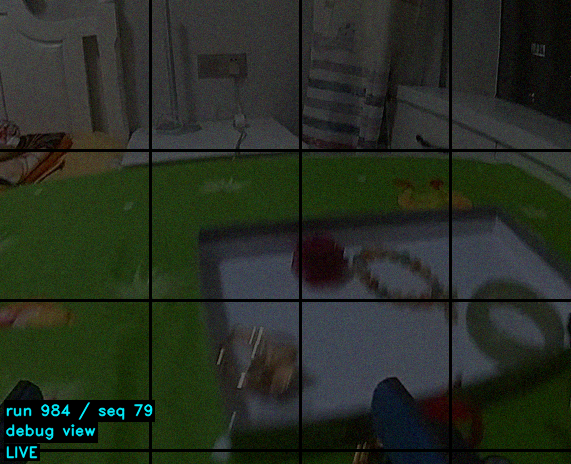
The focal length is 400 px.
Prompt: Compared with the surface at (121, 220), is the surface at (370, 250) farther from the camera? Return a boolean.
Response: false

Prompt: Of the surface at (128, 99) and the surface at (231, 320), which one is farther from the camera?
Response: the surface at (128, 99)

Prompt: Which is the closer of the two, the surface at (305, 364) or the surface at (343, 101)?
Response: the surface at (305, 364)

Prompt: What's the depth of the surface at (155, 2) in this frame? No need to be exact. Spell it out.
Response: one hundred nineteen centimetres

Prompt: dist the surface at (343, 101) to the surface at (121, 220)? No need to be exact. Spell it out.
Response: ninety-three centimetres

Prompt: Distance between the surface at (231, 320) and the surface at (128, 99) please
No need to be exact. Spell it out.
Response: one hundred twenty-nine centimetres

